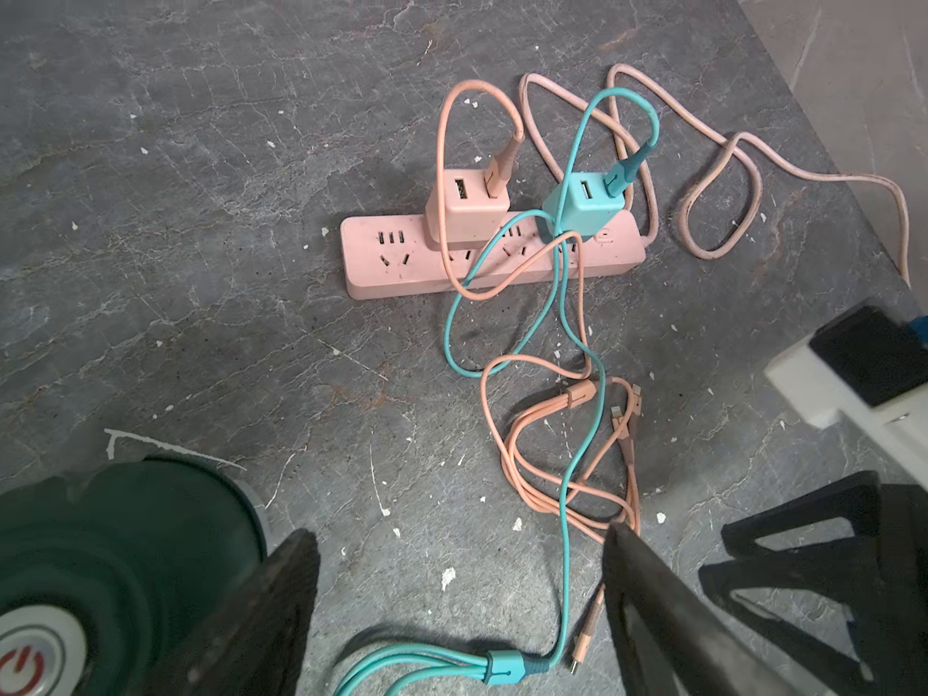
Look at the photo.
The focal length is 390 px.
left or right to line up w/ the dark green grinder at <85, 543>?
Left.

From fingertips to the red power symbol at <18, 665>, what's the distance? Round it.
11 cm.

